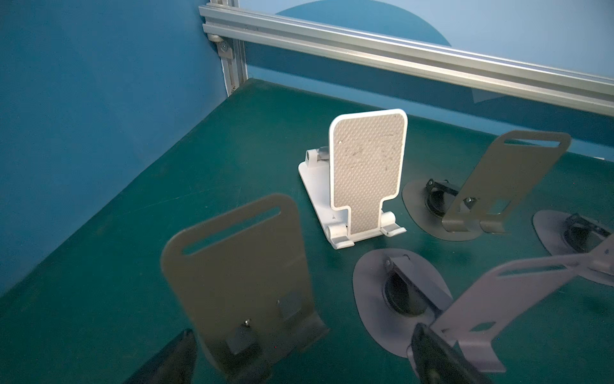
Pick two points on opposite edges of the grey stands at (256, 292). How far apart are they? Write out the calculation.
Actual size ≈ 6.0 cm
Edge pixels: (189, 320), (308, 272)
Apparent size = √((308 − 189)² + (320 − 272)²) = 128 px
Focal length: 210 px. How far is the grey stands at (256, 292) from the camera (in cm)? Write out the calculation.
Depth = focal length × actual size ÷ apparent size = 210 × 6.0 ÷ 128 = 9.8 cm
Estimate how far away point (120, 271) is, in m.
0.171
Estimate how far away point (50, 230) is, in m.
0.203
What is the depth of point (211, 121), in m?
0.301
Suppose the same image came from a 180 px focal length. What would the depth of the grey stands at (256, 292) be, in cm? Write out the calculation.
Depth = focal length × actual size ÷ apparent size = 180 × 6.0 ÷ 128 = 8.4 cm
